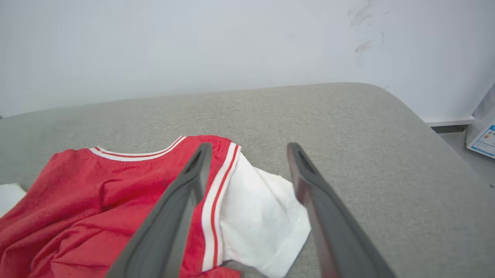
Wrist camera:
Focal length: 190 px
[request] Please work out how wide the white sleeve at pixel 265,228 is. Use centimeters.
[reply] 9.1 cm
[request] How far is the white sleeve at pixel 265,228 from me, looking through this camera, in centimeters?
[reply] 18.4 cm
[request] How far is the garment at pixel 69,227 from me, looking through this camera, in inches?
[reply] 7.4 in
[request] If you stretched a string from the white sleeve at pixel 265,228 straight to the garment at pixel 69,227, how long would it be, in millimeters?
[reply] 205 mm
